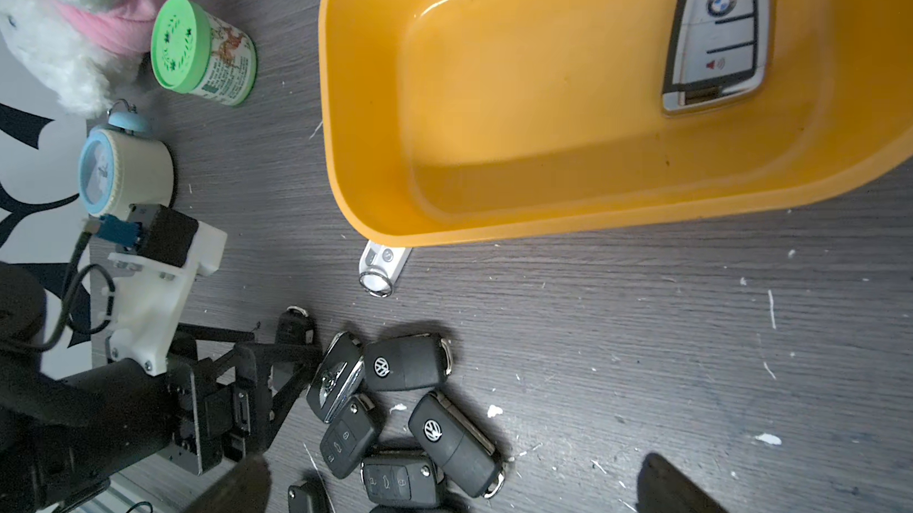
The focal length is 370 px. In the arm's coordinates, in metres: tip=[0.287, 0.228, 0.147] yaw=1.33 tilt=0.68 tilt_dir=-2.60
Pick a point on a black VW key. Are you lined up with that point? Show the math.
Black VW key: pixel (399, 475)
Going straight down, the gripper lands at: (583, 352)
Gap right in the picture: about -0.117 m
Gap up in the picture: about -0.089 m
Picture right, in the arm's axes = (cos(yaw), sin(yaw)) = (cos(1.33), sin(1.33)) = (0.238, 0.971)
Picture up, in the arm's axes = (-sin(yaw), cos(yaw)) = (-0.971, 0.238)
Move = gap right * picture right + gap up * picture up = -0.117 * (0.238, 0.971) + (-0.089) * (-0.971, 0.238) = (0.059, -0.135) m
Target = tip + move = (0.287, 0.228) + (0.059, -0.135) = (0.346, 0.093) m
Distance to move = sqrt(0.059^2 + (-0.135)^2) = 0.147 m
Lined up (within 0.02 m)? 0.147 >= 0.02, so no
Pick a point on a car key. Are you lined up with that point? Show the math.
Car key: pixel (459, 448)
Going straight down, the gripper lands at: (583, 352)
Gap right in the picture: about -0.072 m
Gap up in the picture: about -0.061 m
Picture right, in the arm's axes = (cos(yaw), sin(yaw)) = (cos(1.33), sin(1.33)) = (0.238, 0.971)
Picture up, in the arm's axes = (-sin(yaw), cos(yaw)) = (-0.971, 0.238)
Move = gap right * picture right + gap up * picture up = -0.072 * (0.238, 0.971) + (-0.061) * (-0.971, 0.238) = (0.042, -0.084) m
Target = tip + move = (0.287, 0.228) + (0.042, -0.084) = (0.329, 0.144) m
Distance to move = sqrt(0.042^2 + (-0.084)^2) = 0.094 m
Lined up (within 0.02 m)? 0.094 >= 0.02, so no
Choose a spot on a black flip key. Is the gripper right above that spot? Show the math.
Black flip key: pixel (307, 501)
Going straight down, the gripper lands at: (583, 352)
Gap right in the picture: about -0.205 m
Gap up in the picture: about -0.129 m
Picture right, in the arm's axes = (cos(yaw), sin(yaw)) = (cos(1.33), sin(1.33)) = (0.238, 0.971)
Picture up, in the arm's axes = (-sin(yaw), cos(yaw)) = (-0.971, 0.238)
Move = gap right * picture right + gap up * picture up = -0.205 * (0.238, 0.971) + (-0.129) * (-0.971, 0.238) = (0.076, -0.230) m
Target = tip + move = (0.287, 0.228) + (0.076, -0.230) = (0.363, -0.002) m
Distance to move = sqrt(0.076^2 + (-0.230)^2) = 0.242 m
Lined up (within 0.02 m)? 0.242 >= 0.02, so no
